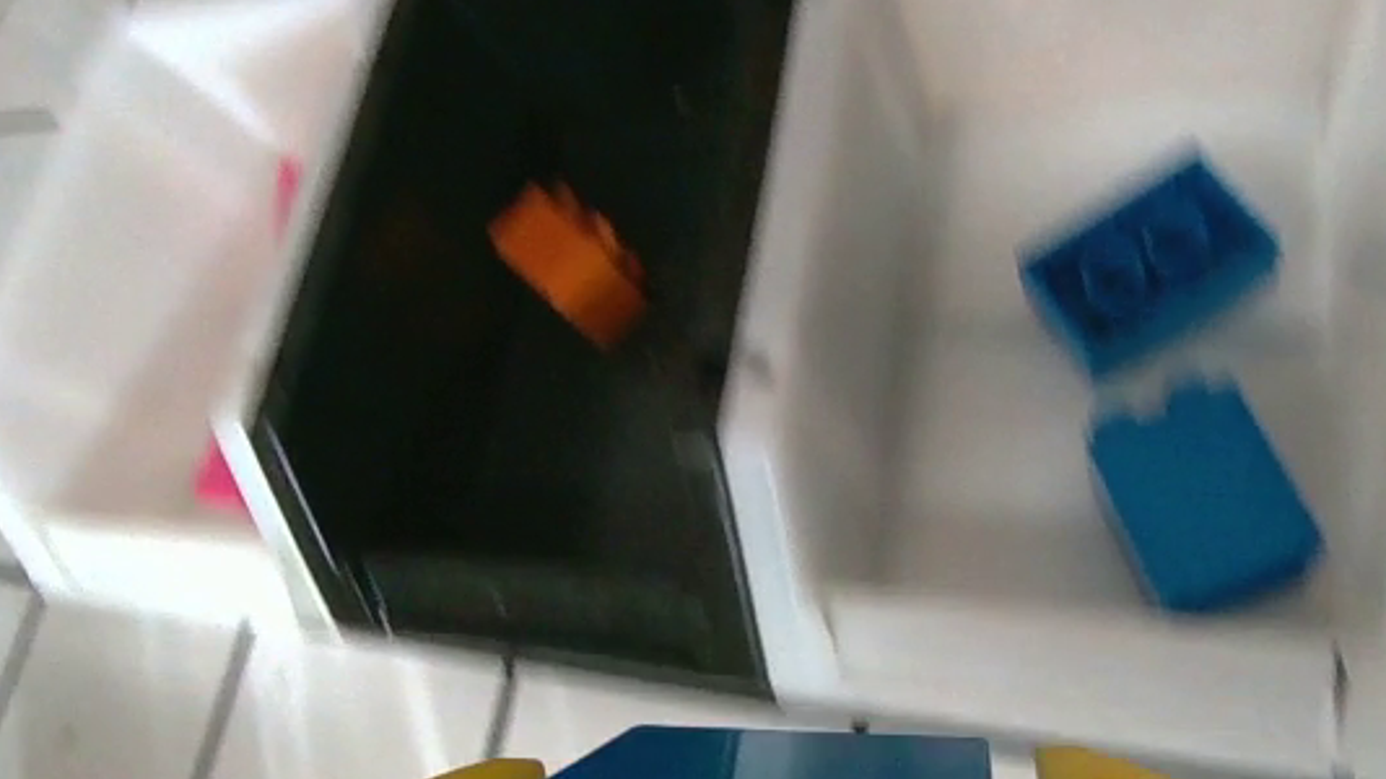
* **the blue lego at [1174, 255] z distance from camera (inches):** 9.0
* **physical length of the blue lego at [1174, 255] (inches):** 1.9
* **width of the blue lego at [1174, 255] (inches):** 1.3
